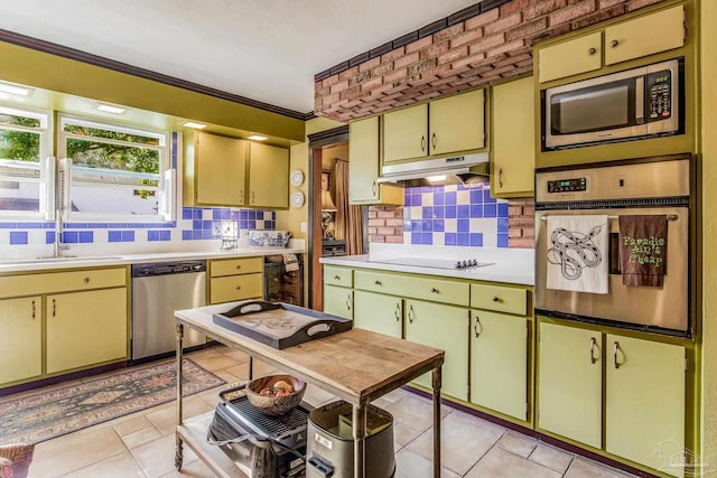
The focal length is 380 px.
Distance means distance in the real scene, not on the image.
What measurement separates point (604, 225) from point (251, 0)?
7.61 ft

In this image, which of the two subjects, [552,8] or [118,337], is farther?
[118,337]

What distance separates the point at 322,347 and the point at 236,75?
293cm

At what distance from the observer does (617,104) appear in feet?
6.05

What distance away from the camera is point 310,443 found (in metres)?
1.31

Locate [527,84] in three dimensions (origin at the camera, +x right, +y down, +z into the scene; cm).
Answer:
(107, -98, 242)

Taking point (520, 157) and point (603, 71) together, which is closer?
point (603, 71)

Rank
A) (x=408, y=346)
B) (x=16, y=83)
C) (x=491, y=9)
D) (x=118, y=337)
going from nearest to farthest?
(x=408, y=346) → (x=491, y=9) → (x=16, y=83) → (x=118, y=337)

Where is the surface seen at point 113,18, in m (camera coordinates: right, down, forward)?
(-1.58, -1.42, 2.45)

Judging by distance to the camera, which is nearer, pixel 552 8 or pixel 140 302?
pixel 552 8

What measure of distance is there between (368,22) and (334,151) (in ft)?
12.9

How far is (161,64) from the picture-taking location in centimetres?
317

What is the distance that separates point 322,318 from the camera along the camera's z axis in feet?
5.36

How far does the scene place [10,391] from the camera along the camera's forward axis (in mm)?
2688

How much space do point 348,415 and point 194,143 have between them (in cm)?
345

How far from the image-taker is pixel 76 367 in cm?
294

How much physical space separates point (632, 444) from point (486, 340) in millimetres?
822

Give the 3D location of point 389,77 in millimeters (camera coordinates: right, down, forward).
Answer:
(227, -1187, 2799)

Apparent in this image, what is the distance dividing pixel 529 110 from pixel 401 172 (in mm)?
1026

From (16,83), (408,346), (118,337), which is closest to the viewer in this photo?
(408,346)

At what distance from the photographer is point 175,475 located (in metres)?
1.85

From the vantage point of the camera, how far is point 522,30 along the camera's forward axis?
2107mm

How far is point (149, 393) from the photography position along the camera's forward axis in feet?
8.98
